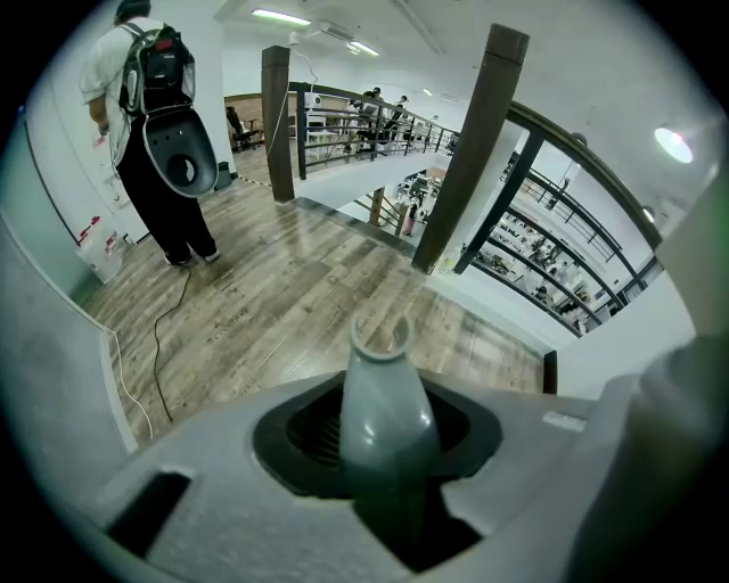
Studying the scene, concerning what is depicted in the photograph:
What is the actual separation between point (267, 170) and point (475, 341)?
3.29 metres

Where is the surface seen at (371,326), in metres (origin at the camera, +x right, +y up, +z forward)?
(0.012, -0.188, 0.845)

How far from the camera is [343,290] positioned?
0.95 m

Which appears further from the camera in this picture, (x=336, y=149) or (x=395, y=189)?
(x=395, y=189)

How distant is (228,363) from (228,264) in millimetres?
665

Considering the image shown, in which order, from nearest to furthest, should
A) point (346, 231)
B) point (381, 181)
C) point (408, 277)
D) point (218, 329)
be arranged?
1. point (218, 329)
2. point (408, 277)
3. point (346, 231)
4. point (381, 181)

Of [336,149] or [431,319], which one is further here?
[336,149]

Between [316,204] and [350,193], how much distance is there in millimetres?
988

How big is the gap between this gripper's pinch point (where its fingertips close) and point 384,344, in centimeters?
72.2

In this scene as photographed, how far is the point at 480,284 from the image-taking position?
1009 millimetres

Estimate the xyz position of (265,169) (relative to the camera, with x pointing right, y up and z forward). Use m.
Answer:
(-1.633, 1.893, 2.156)

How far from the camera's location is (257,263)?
38.77 inches

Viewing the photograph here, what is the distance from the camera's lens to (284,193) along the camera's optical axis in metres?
1.42

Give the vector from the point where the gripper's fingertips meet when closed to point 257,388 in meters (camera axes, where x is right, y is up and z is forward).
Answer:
(-0.472, -0.366, 0.476)

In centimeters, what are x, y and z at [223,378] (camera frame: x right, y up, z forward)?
(-64.1, -39.7, 57.4)

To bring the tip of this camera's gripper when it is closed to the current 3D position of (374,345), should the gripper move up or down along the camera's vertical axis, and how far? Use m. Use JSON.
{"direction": "down", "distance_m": 0.215}

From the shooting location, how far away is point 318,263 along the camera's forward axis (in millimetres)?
1052

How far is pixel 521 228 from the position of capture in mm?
4207

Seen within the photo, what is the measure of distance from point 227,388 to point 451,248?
132.3 centimetres

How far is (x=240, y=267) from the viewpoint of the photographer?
0.95m

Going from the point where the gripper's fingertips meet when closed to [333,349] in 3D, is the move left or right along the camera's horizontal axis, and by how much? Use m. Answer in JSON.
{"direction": "left", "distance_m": 0.173}

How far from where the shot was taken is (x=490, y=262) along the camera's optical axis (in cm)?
497.9

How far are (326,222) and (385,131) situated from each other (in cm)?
288.3

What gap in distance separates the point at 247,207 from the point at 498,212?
1.99 metres

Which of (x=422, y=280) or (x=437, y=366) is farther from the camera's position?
(x=422, y=280)

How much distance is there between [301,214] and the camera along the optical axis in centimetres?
137.7

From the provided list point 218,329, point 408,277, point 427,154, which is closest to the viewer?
point 218,329
